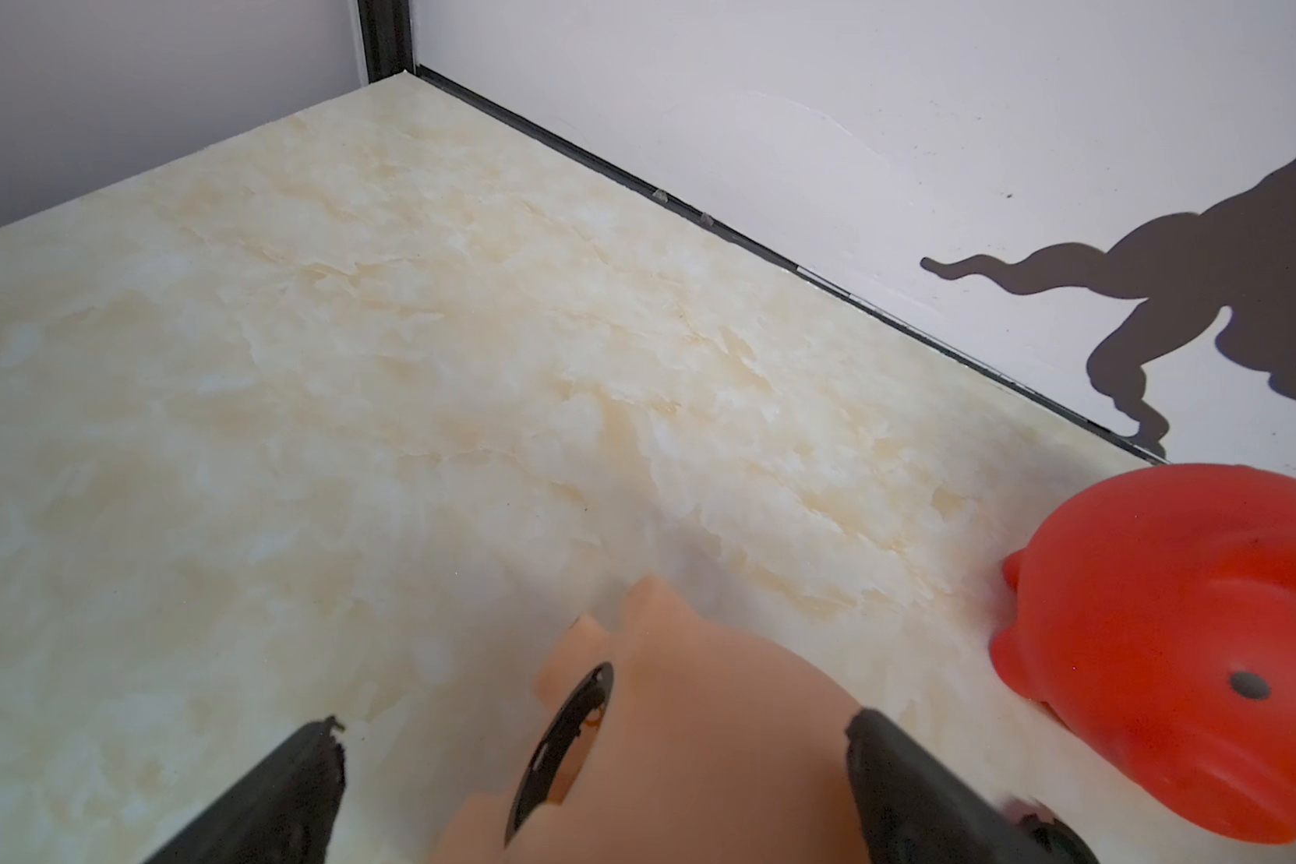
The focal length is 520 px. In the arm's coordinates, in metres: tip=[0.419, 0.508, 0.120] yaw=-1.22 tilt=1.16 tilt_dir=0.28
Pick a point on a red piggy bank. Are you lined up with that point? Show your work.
Red piggy bank: pixel (1180, 637)
Going straight down, the gripper lands at: (546, 820)
Error right in the image ≈ 0.185 m
Error up in the image ≈ 0.041 m
Image right, in the arm's axes = (cos(yaw), sin(yaw)) = (cos(-1.22), sin(-1.22)) = (0.344, -0.939)
Image up, in the arm's axes = (-sin(yaw), cos(yaw)) = (0.939, 0.344)
Move = error right × image right + error up × image up = 0.185 × (0.344, -0.939) + 0.041 × (0.939, 0.344) = (0.102, -0.160) m
New position = tip + move = (0.419, 0.508) + (0.102, -0.160) = (0.521, 0.348) m
Distance to move = √(0.102² + (-0.160)²) = 0.190 m
Lined up (within 0.02 m)? 0.190 ≥ 0.02, so no
